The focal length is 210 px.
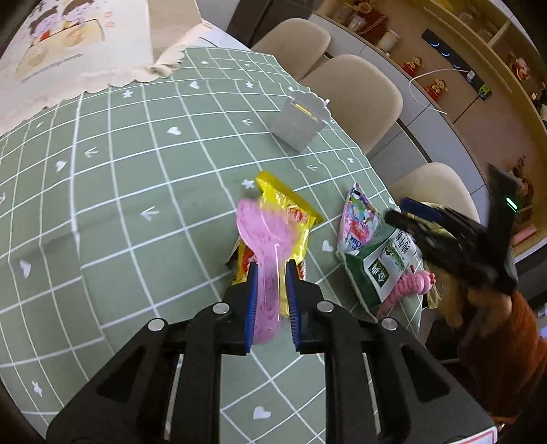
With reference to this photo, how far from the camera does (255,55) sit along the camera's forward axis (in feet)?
1.30

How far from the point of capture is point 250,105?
0.913 ft

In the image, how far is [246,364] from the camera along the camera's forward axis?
0.13 m

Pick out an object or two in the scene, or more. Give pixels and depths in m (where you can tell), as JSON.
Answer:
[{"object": "pink plastic wrapper", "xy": [265, 235]}, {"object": "green checked tablecloth", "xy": [136, 191], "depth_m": 0.156}]

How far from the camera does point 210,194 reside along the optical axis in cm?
18.7

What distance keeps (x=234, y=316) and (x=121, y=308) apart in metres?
0.11

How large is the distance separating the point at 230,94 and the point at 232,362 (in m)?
0.33

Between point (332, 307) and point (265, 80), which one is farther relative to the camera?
point (265, 80)

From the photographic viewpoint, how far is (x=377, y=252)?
0.672 feet

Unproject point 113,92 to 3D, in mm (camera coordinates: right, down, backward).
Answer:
(-215, -170, -185)

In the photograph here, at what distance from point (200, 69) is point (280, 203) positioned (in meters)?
0.29

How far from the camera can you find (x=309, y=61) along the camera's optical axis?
82.2cm

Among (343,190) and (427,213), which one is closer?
(427,213)

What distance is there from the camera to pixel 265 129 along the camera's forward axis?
0.27 m

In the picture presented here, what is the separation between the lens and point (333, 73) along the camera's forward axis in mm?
704

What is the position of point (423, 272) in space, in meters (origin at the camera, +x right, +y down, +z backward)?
(0.225, 0.082, -0.245)

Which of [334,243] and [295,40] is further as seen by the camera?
[295,40]

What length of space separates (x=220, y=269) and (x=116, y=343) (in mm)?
106
